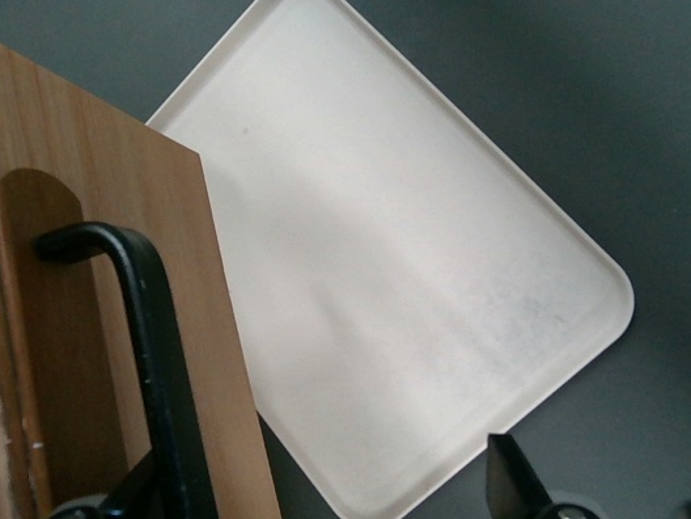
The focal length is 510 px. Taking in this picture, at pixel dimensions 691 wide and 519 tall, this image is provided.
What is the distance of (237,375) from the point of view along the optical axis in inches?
9.04

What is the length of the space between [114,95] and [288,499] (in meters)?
0.39

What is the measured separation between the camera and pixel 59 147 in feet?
0.56

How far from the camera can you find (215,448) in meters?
0.20

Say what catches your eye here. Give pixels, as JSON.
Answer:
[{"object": "black wire handle", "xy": [164, 387]}]

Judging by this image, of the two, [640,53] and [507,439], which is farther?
[640,53]

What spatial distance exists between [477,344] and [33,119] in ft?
0.98

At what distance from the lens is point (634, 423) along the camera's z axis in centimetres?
32.9

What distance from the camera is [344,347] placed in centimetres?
39.2

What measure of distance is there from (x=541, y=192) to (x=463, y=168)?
5.8 cm

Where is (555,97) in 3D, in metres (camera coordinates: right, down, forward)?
(0.151, -0.116, 0.357)

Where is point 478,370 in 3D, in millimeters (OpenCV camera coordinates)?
(97, 81, 361)

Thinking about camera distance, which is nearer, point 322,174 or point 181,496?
point 181,496

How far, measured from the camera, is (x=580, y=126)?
35.1cm

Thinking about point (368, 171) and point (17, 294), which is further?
point (368, 171)

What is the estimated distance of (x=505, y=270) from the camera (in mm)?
360

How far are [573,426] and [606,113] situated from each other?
22.0 cm

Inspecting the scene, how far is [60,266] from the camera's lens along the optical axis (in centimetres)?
14.6
